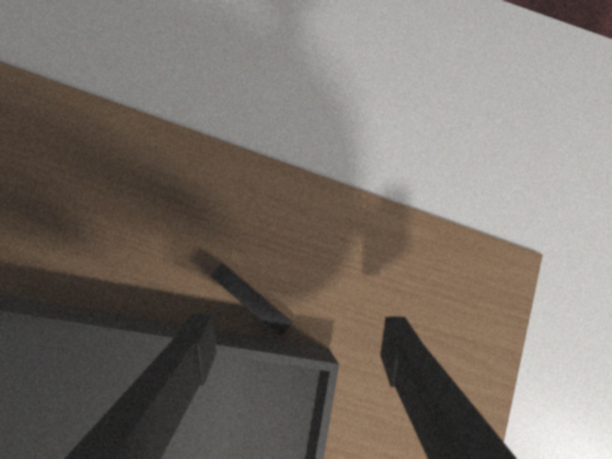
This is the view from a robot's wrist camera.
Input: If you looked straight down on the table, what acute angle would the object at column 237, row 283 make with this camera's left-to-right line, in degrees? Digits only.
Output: 40
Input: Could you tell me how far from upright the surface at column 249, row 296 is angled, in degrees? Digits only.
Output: 89
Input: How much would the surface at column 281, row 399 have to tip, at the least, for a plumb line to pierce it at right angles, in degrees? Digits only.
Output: 0
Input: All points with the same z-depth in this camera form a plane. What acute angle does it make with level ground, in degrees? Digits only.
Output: 9
